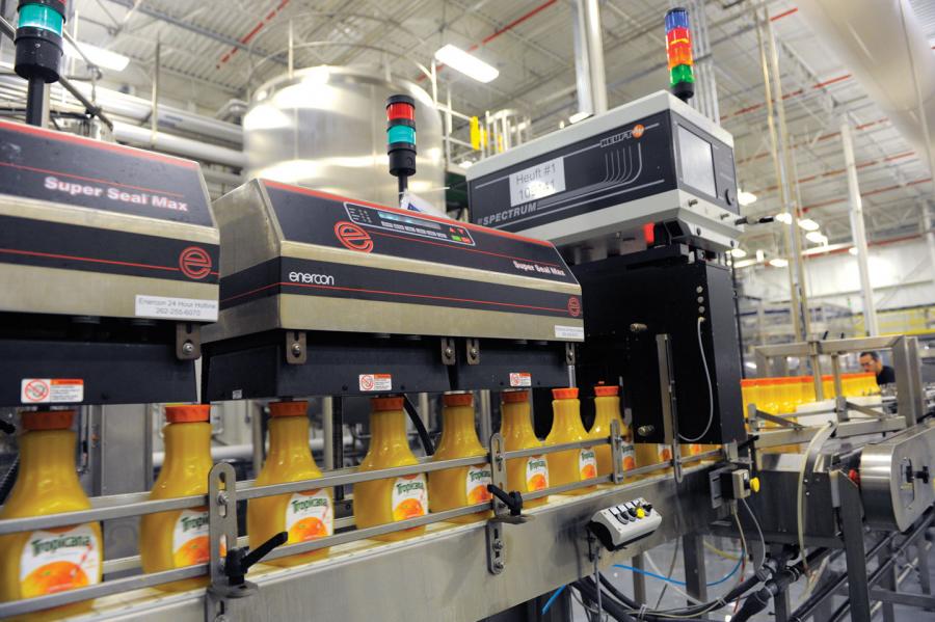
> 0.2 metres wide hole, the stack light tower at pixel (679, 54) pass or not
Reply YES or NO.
YES
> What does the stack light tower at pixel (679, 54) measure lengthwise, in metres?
0.23
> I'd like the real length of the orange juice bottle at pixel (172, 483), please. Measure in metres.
0.29
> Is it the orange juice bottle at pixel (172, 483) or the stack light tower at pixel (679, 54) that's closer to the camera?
orange juice bottle
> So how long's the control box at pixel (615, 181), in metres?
0.66
